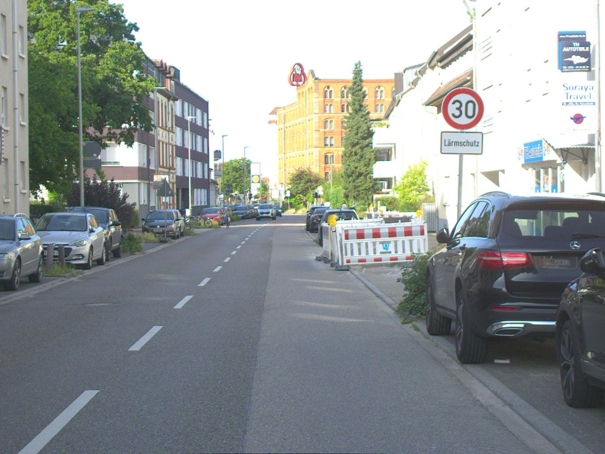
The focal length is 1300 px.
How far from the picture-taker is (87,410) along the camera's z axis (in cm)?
960

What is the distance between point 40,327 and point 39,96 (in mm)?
39080

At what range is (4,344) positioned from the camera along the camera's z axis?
47.4ft

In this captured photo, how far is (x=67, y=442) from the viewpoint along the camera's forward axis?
8271 mm

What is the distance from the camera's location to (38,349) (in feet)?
45.6

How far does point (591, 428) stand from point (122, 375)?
450 cm

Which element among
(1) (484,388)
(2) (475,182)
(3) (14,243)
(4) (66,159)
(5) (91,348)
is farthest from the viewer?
(4) (66,159)

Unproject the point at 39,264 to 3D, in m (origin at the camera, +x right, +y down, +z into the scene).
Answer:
(-5.25, 0.75, 25.83)

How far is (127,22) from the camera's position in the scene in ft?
256

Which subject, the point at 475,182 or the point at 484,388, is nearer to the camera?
the point at 484,388

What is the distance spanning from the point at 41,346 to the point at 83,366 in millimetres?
2043

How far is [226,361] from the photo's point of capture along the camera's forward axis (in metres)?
12.5

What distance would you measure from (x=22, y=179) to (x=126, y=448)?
4393 centimetres

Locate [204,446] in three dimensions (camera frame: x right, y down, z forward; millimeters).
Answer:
(-617, 1376, 8169)

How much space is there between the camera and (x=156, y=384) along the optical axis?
36.1 feet

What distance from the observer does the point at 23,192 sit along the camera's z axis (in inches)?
1999

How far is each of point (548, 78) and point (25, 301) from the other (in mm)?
20597

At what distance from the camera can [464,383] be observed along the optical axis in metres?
11.3

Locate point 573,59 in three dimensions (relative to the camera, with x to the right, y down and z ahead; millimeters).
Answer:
(6258, -3856, 30070)

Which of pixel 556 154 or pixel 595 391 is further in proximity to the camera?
pixel 556 154

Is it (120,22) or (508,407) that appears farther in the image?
(120,22)

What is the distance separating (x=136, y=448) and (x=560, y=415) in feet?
10.4

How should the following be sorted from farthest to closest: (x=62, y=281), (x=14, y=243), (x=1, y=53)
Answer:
(x=1, y=53), (x=62, y=281), (x=14, y=243)
